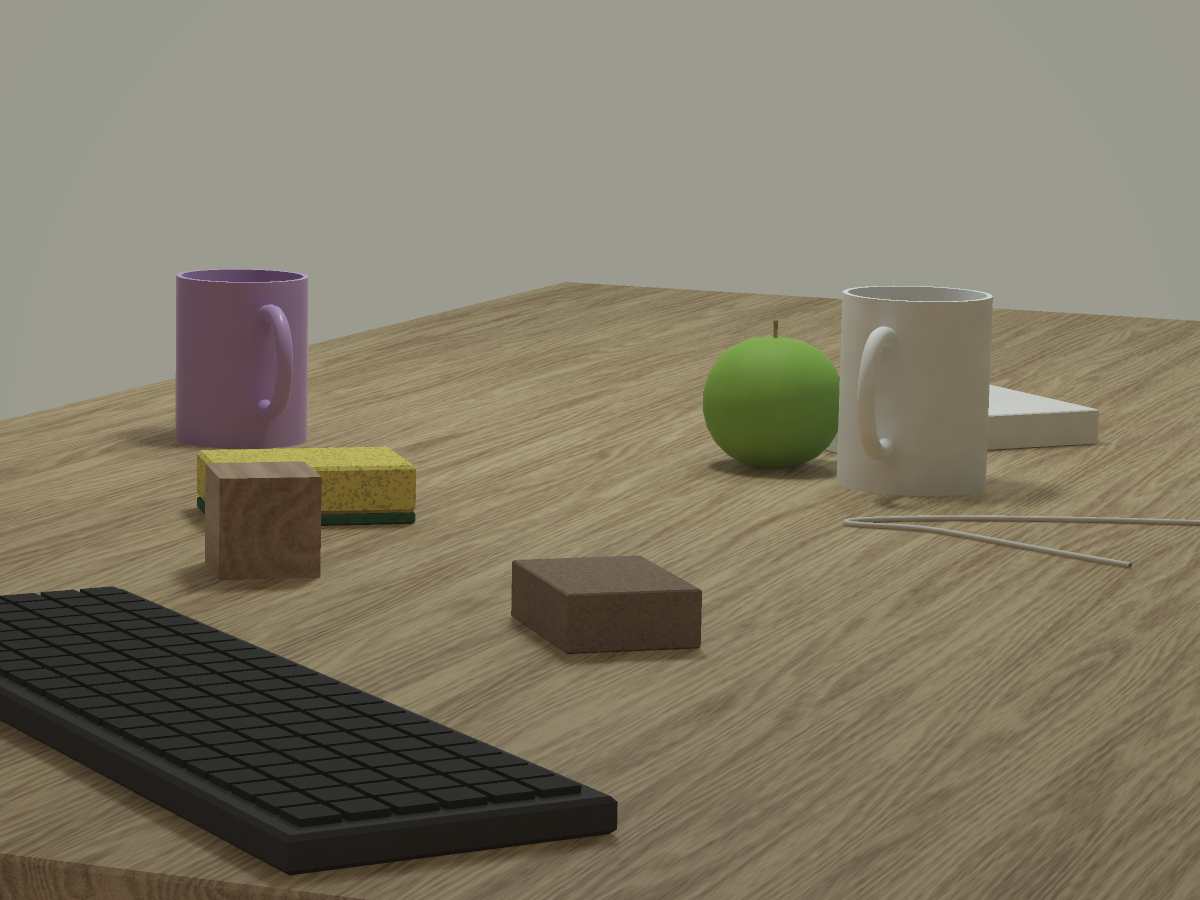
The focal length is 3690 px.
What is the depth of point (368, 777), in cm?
131.3
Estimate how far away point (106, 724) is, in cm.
139.2
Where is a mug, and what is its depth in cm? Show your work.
Position in the image: (241, 358)
Endpoints: (176, 358), (307, 359)
Apparent size = sqrt((307 - 176)^2 + (359 - 358)^2) = 131 px
Physical size ≈ 7.8 cm
Distance = focal length * physical size / apparent size = 3690 * 7.8 / 131 = 219.7 cm
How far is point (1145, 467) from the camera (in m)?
2.19
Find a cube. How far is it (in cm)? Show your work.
Position in the image: (262, 520)
Endpoints: (263, 462), (263, 578)
Apparent size = 578 - 462 = 116 px
Physical size ≈ 5.9 cm
Distance = focal length * physical size / apparent size = 3690 * 5.9 / 116 = 187.7 cm
